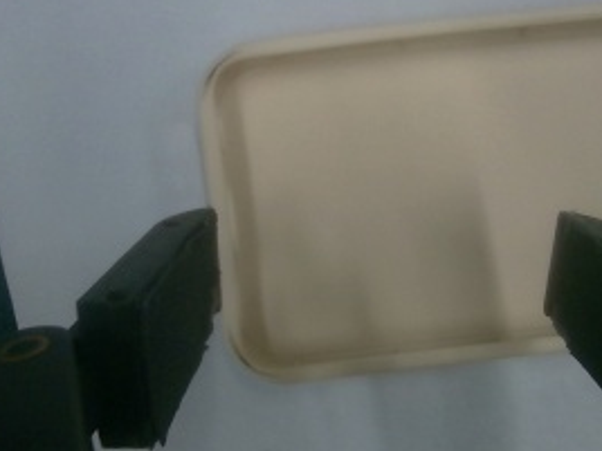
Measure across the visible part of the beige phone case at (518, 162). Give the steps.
True size ≈ 8.8 cm
Endpoints: (502, 19), (540, 352)
Apparent size = √((540 - 502)² + (352 - 19)²) = 335 px
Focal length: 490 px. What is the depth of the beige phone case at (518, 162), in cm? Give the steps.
Depth = focal length × true size / apparent size = 490 × 8.8 / 335 = 12.9 cm
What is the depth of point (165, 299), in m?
0.071
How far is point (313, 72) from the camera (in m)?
0.125
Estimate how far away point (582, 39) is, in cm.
12.7
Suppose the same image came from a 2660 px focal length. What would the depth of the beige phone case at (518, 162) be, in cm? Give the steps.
Depth = focal length × true size / apparent size = 2660 × 8.8 / 335 = 69.9 cm
